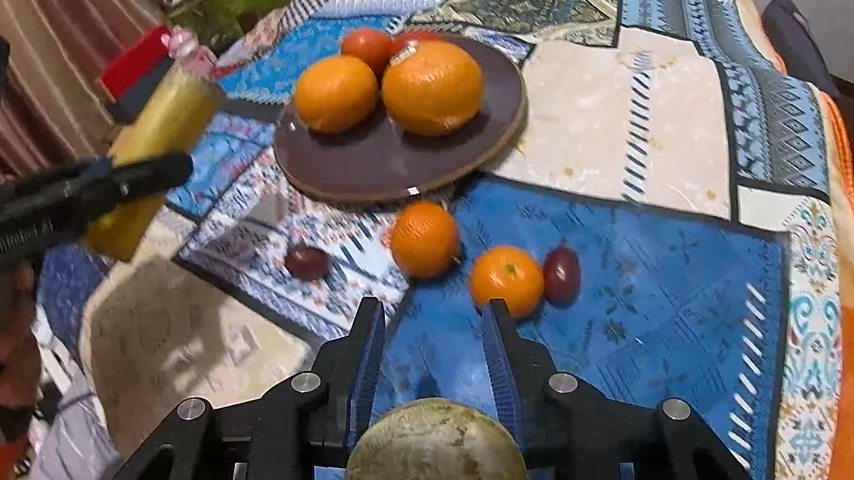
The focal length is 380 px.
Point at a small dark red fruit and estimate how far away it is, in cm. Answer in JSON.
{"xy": [563, 270], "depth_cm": 17.4}
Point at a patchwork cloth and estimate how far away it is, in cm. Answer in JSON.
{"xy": [693, 175], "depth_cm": 19.3}
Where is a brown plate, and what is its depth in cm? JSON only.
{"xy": [373, 161], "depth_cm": 26.4}
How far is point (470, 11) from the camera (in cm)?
42.6
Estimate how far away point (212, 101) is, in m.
0.163
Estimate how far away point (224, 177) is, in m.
0.280
